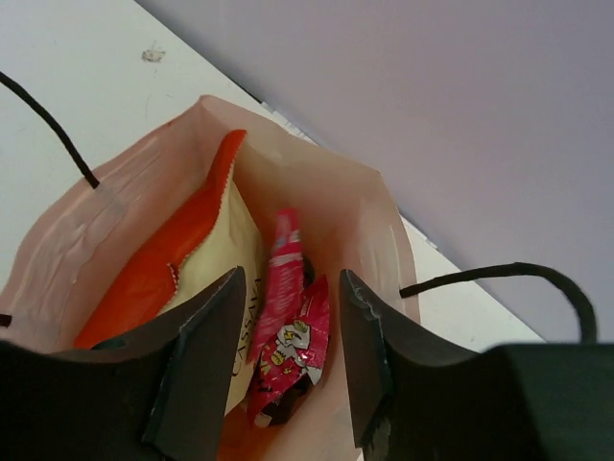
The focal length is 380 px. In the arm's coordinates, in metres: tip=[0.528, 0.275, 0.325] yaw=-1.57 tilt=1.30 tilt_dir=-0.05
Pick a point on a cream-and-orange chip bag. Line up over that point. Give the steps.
Cream-and-orange chip bag: pixel (206, 255)
Where the gripper would land: (263, 326)
Error right in the image ≈ -0.038 m
Error up in the image ≈ 0.027 m
Image right, in the arm's axes = (cos(yaw), sin(yaw)) = (cos(-1.57), sin(-1.57)) = (0.001, -1.000)
Image up, in the arm's axes = (-sin(yaw), cos(yaw)) = (1.000, 0.001)
Move = error right × image right + error up × image up = -0.038 × (0.001, -1.000) + 0.027 × (1.000, 0.001) = (0.027, 0.038) m
New position = tip + move = (0.528, 0.275) + (0.027, 0.038) = (0.555, 0.313) m
Length of the move = √(0.027² + 0.038²) = 0.047 m
Lined up before moving (within 0.02 m)? 0.047 ≥ 0.02, so no
